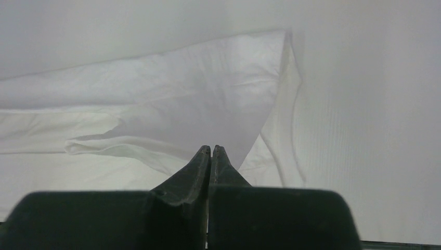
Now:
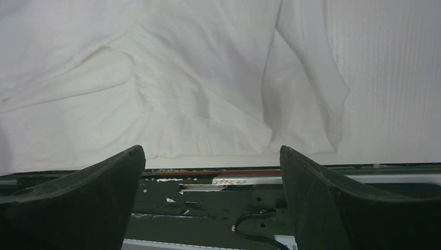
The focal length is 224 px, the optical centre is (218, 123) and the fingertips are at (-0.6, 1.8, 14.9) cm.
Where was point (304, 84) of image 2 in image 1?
[275, 175]
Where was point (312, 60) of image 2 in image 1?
[282, 159]
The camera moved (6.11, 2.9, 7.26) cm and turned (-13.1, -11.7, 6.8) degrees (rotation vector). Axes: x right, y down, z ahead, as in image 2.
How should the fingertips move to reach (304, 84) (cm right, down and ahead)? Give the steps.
In image 1: (275, 175)
Lens distortion: small
Without the rotation = (275, 175) rotated by (13.1, 11.7, -6.8) degrees = (328, 115)
Parallax in y = 115 - 84 = 31 px
Pixels from centre = 115 - 123 = -8 px
Depth = (focal length * move down - pixels from centre * move ahead) / parallax = (224 * 2.9 - (-8) * 7.26) / 31 = (649.6 - (-58.08)) / 31 = 707.68 / 31 = 22.8 cm
Right of the camera = (x - centre x) * depth / focal length = (304 - 218) * 22.8 / 224 = 8.8 cm
Down from the camera = (y - centre y) * depth / focal length = (84 - 123) * 22.8 / 224 = -4.0 cm
Offset = (right, down, depth) - fingertips = (8.8, -4.0, 22.8) - (-0.6, 1.8, 14.9) = (9.4, -5.8, 7.9) cm
Between the fingers? no
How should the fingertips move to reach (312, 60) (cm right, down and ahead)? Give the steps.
In image 1: (282, 159)
Lens distortion: small
Without the rotation = (282, 159) rotated by (13.1, 11.7, -6.8) degrees = (336, 97)
Parallax in y = 97 - 60 = 37 px
Pixels from centre = 97 - 123 = -26 px
Depth = (focal length * move down - pixels from centre * move ahead) / parallax = (224 * 2.9 - (-26) * 7.26) / 37 = (649.6 - (-188.76)) / 37 = 838.36 / 37 = 22.7 cm
Right of the camera ≈ 9.7 cm
Down from the camera ≈ -6.4 cm
Offset = (right, down, depth) - fingertips = (9.7, -6.4, 22.7) - (-0.6, 1.8, 14.9) = (10.3, -8.2, 7.8) cm
Between the fingers? no
